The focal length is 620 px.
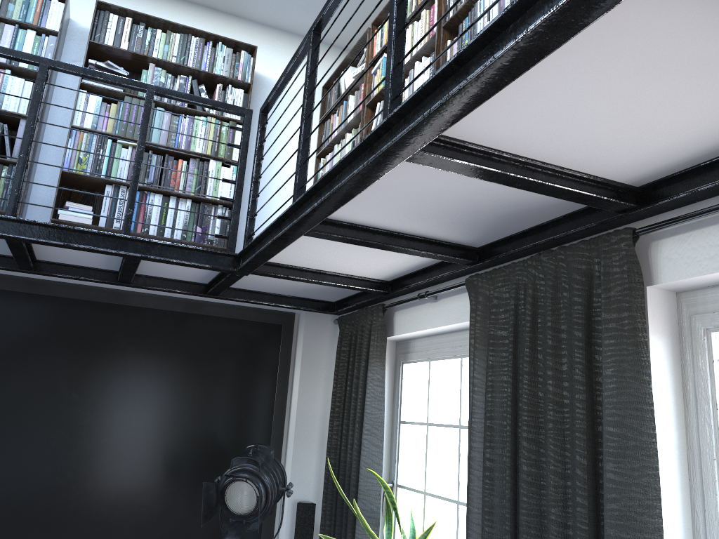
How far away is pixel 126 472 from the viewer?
3.75m

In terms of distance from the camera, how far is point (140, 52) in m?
3.98

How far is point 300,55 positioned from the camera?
9.27ft

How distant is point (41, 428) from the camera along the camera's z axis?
3.62m

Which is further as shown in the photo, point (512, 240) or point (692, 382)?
point (512, 240)

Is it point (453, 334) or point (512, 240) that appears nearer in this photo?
point (512, 240)

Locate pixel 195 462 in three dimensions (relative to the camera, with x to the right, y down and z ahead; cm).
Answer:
(-103, 137, 391)

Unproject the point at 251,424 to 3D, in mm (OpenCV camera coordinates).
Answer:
(-715, 1185, 4101)

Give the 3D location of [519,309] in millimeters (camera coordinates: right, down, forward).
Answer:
(612, 248, 2383)

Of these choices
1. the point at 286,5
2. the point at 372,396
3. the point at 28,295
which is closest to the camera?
the point at 372,396

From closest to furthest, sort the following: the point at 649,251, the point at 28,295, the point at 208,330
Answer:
the point at 649,251, the point at 28,295, the point at 208,330

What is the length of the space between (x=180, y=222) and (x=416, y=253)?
1.79 m

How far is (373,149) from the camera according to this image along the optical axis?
1776 mm

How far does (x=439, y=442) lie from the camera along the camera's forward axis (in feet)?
10.5

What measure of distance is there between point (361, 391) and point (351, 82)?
6.69 ft

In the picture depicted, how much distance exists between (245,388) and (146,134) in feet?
5.98

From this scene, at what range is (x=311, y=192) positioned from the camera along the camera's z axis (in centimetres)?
222

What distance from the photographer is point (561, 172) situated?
1860mm

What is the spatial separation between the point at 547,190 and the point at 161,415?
2.98 metres

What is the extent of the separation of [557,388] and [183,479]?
2.68 m

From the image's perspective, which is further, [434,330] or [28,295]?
[28,295]

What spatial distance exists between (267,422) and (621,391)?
9.15 feet

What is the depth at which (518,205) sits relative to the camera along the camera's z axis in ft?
7.18
